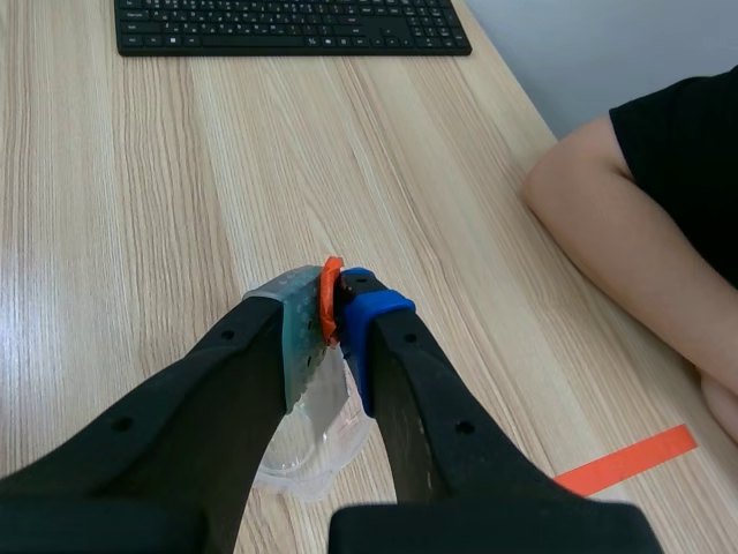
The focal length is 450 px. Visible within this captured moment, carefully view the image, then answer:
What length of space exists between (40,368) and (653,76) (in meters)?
0.768

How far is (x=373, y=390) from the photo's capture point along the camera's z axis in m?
0.106

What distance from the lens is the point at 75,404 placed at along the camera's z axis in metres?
0.299

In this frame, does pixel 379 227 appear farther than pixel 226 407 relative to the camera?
Yes

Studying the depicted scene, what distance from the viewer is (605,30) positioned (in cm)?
60.7

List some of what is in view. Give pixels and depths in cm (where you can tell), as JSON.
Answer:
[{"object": "orange holder", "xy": [326, 298], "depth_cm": 12.3}, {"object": "clear beaker", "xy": [317, 444]}]

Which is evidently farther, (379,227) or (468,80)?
(468,80)

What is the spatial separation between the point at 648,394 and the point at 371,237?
10.91 inches

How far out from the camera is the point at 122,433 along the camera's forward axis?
2.44 inches

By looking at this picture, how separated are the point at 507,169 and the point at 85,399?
436 millimetres

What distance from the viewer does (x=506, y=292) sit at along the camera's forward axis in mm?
410

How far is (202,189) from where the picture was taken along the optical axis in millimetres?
401

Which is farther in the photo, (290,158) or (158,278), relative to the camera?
(290,158)

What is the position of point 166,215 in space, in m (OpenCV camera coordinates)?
(-0.178, -0.051, 0.382)

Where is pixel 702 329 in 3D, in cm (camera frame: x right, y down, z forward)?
(25.8, 4.3, 35.2)

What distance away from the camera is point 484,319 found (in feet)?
1.286

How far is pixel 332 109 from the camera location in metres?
0.482

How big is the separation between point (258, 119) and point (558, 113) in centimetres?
50.0
